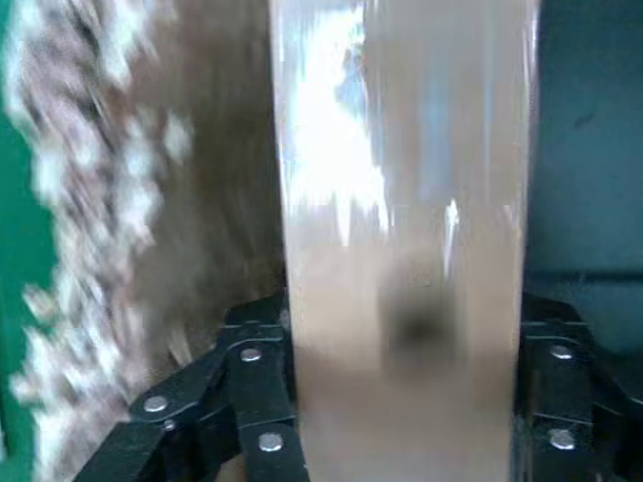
The camera is separated from the spot at pixel [596, 127] by 32 cm.
The spot at pixel [50, 231] appears at a camera distance of 42 cm.
Of the spot at pixel [54, 26] and the spot at pixel [611, 287], the shallower in depth is the spot at pixel [54, 26].
In this photo, of the spot at pixel [625, 251] and the spot at pixel [72, 100], the more distant one is the spot at pixel [625, 251].
Going straight from the spot at pixel [611, 287] to the spot at pixel [625, 251] covers 2 cm.
From where the picture was taken, the spot at pixel [68, 17] is about 15 cm away.
